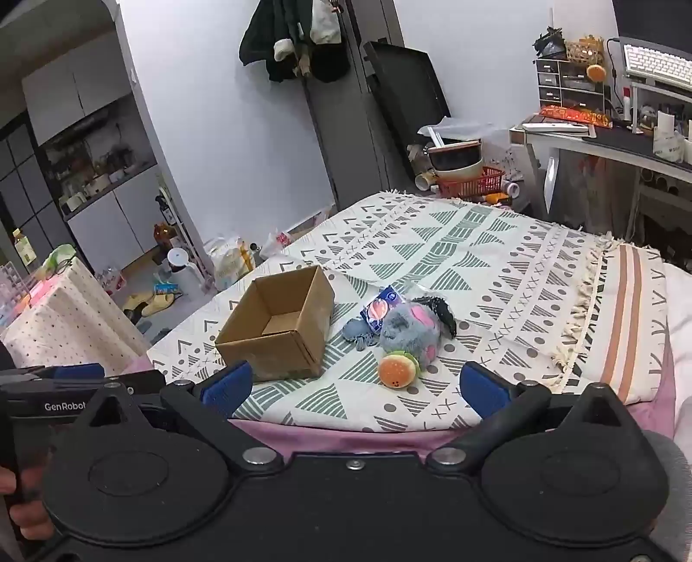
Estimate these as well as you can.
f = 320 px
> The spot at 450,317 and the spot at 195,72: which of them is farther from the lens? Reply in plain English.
Looks like the spot at 195,72.
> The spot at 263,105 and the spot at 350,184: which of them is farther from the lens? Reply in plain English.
Looks like the spot at 350,184.
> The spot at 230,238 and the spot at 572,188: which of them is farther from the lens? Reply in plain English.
Looks like the spot at 230,238.
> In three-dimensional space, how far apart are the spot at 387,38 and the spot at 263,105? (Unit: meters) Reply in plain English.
I get 0.79 m.
